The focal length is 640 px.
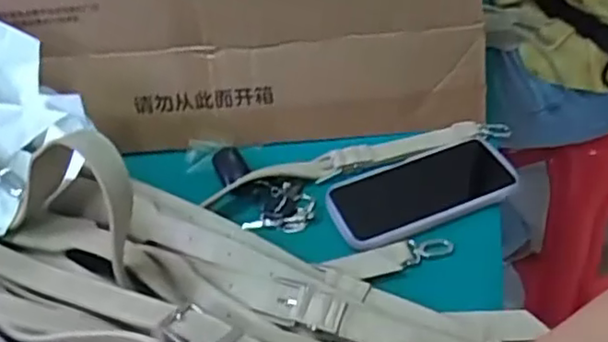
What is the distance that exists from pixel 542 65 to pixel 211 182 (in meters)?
0.529

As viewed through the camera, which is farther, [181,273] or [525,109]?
[525,109]

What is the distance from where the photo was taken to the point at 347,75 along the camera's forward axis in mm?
657

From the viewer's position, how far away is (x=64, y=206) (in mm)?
634

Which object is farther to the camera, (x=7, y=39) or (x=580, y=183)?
(x=580, y=183)

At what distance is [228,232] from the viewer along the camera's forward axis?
537 millimetres

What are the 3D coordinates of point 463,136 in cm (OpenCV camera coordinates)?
(16.1, -3.4, 63.5)

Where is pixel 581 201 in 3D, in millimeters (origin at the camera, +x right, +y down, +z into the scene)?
(499, 54, 1121)

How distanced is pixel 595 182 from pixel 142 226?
2.722ft

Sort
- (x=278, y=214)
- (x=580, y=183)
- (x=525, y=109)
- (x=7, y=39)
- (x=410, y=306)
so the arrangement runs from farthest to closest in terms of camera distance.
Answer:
(x=580, y=183)
(x=525, y=109)
(x=7, y=39)
(x=278, y=214)
(x=410, y=306)

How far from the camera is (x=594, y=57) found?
88.1 cm

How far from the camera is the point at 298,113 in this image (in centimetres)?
68.5

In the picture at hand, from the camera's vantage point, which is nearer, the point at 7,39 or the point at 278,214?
the point at 278,214

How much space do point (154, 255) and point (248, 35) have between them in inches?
12.33

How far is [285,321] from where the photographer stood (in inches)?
18.27

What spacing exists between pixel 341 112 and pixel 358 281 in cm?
23.2

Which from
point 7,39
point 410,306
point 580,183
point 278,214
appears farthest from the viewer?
point 580,183

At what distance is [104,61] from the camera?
0.671 m

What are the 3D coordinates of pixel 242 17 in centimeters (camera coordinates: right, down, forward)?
(-6.7, -17.0, 71.0)

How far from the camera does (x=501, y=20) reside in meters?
0.793

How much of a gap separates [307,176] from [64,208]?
237 millimetres

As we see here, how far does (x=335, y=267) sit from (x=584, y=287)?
952mm

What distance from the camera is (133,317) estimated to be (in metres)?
0.456
